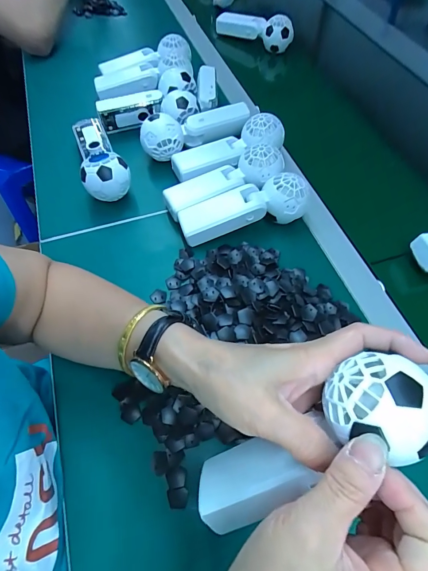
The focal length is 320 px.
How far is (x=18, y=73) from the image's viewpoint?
702 mm

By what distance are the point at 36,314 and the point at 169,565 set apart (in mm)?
230

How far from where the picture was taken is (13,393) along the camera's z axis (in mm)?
212

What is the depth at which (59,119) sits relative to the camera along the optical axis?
2.306ft

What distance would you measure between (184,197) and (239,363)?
0.944 ft

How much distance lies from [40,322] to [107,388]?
98mm

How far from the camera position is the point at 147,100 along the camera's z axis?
502 millimetres

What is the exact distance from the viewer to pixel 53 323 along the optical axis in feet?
0.85

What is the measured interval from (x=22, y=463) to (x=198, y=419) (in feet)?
0.48

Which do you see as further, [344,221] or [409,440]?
[344,221]

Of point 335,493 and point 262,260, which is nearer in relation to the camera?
point 335,493

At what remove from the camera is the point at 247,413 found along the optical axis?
0.579 ft

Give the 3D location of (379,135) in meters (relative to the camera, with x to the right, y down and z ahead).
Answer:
(0.421, -0.382, 0.805)

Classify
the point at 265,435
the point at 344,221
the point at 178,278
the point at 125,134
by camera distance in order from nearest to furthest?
the point at 265,435 < the point at 178,278 < the point at 125,134 < the point at 344,221

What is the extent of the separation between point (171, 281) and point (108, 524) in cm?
24.1

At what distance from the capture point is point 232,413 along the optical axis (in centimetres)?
18.2

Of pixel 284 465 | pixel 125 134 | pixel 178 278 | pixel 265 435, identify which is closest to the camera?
pixel 265 435

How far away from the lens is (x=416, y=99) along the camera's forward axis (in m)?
0.75

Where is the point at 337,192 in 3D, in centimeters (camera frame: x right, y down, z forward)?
(36.7, -27.5, 93.7)

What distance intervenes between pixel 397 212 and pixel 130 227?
2.662 feet

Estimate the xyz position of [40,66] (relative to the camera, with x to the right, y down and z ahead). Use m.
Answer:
(-0.359, -0.454, 0.657)

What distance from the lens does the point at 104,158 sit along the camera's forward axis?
1.320ft

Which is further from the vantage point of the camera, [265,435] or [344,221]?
[344,221]
